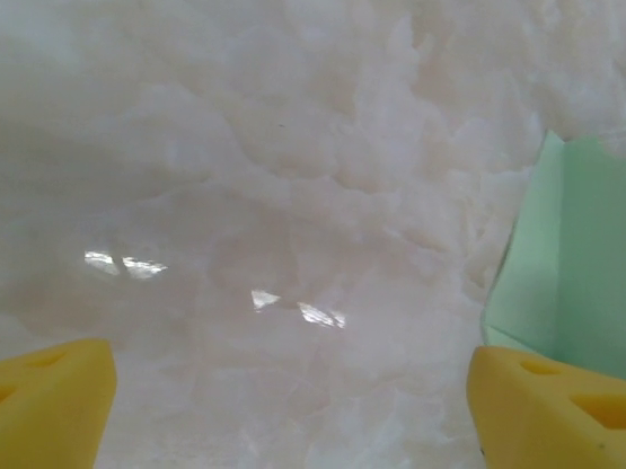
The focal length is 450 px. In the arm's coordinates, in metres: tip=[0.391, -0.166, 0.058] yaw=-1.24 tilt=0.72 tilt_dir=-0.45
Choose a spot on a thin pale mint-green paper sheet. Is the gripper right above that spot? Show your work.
Thin pale mint-green paper sheet: pixel (573, 297)
Going straight down, the gripper lands at: (216, 322)
Error right in the picture: about 0.171 m
Error up in the picture: about -0.006 m, after correcting for the viewing angle (in raw pixels, the point is above the landing spot)
Picture right, in the arm's axes = (cos(yaw), sin(yaw)) = (cos(-1.24), sin(-1.24)) = (0.325, -0.946)
Picture up, in the arm's axes = (-sin(yaw), cos(yaw)) = (0.946, 0.325)
Move = error right * picture right + error up * picture up = 0.171 * (0.325, -0.946) + (-0.006) * (0.946, 0.325) = (0.050, -0.164) m
New position = tip + move = (0.391, -0.166) + (0.050, -0.164) = (0.441, -0.330) m
Distance to move = sqrt(0.050^2 + (-0.164)^2) = 0.171 m
Lined up (within 0.02 m)? 0.171 >= 0.02, so no
